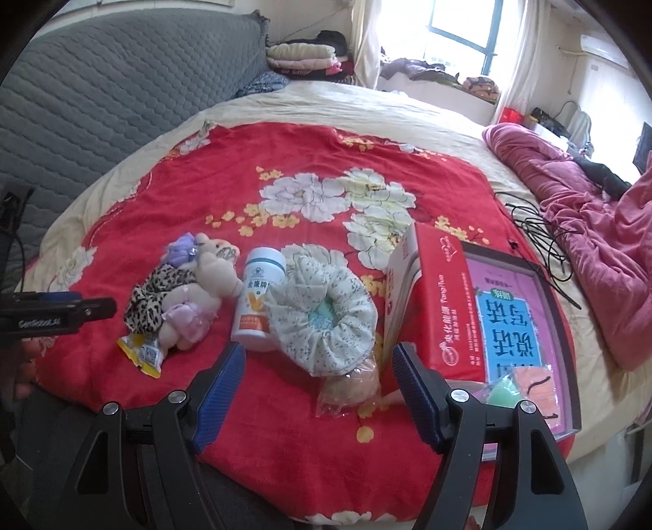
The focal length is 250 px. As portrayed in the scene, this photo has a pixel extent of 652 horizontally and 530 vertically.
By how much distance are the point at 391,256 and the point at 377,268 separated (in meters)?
0.03

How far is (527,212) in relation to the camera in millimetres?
518

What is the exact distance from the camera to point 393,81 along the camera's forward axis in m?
1.99

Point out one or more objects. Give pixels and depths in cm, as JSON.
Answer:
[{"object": "floral scrunchie", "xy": [321, 321], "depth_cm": 22.6}, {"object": "red box", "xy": [436, 301], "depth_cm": 20.1}, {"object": "bed", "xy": [134, 171], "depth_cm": 47.1}, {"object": "white bottle", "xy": [256, 301], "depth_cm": 23.8}, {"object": "pink book", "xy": [513, 321], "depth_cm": 28.6}, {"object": "red blanket", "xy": [285, 154], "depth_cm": 52.0}]

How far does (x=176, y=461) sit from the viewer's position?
46 mm

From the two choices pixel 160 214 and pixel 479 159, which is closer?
pixel 160 214

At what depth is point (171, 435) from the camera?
55 millimetres

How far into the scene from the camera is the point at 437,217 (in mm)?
427

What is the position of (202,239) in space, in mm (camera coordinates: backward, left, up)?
(-297, 153, 51)

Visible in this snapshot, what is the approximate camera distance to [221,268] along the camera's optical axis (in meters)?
0.23

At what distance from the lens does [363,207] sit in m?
0.42

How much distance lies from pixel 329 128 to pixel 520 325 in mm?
619

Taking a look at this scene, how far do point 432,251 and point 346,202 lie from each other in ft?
0.72

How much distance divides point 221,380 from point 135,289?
0.662 ft

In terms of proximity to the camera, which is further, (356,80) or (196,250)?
(356,80)

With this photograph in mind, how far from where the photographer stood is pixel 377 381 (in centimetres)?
20.3

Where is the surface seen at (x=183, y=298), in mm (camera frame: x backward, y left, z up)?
(-213, 130, -18)

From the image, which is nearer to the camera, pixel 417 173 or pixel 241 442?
pixel 241 442
